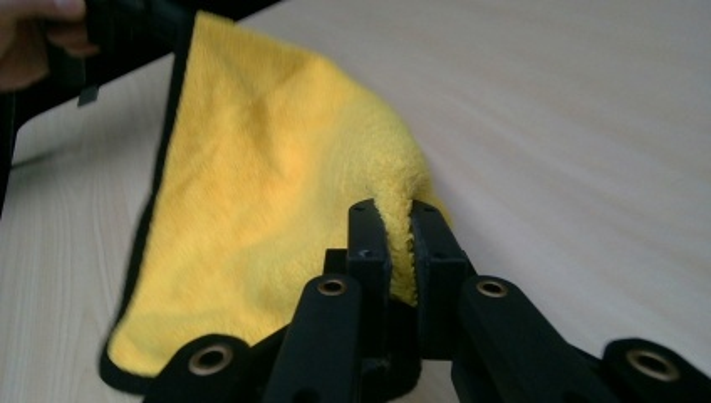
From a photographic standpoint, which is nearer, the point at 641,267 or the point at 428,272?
the point at 428,272

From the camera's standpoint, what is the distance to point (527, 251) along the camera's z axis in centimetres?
18.8

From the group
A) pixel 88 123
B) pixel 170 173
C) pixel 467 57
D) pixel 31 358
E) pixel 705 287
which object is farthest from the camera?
pixel 88 123

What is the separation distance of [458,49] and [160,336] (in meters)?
0.318

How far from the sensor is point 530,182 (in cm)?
21.6

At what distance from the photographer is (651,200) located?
0.192 m

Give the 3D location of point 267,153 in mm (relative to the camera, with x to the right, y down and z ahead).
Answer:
(-61, -33, 257)

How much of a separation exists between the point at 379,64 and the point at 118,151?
260mm

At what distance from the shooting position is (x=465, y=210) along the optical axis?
213 mm

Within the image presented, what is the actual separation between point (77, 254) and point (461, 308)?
29.4cm

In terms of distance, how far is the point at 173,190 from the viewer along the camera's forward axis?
259 millimetres

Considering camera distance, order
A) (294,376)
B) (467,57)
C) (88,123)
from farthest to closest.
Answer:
(88,123) > (467,57) > (294,376)

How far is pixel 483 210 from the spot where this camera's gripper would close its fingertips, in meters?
0.117

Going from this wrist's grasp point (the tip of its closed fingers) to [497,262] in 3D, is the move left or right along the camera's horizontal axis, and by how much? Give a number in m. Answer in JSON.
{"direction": "right", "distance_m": 0.064}

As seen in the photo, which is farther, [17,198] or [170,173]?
[17,198]

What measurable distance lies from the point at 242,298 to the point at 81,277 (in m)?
0.141

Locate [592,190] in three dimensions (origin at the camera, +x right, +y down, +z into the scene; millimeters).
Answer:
(134, -6, 203)

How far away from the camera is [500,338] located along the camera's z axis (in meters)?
0.056

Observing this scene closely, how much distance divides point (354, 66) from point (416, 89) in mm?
78

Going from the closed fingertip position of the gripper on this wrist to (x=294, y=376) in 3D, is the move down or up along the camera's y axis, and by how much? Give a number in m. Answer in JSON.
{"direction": "down", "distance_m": 0.017}

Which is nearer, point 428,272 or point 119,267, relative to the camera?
point 428,272

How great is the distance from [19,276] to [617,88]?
445 mm

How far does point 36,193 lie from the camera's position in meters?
0.326

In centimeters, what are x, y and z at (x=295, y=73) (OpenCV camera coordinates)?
(-4.7, -10.2, 29.0)

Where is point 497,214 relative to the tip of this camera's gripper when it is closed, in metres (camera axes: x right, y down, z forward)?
(0.072, 0.001, 0.094)

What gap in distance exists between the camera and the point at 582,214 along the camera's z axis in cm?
19.5

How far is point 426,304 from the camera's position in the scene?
75 millimetres
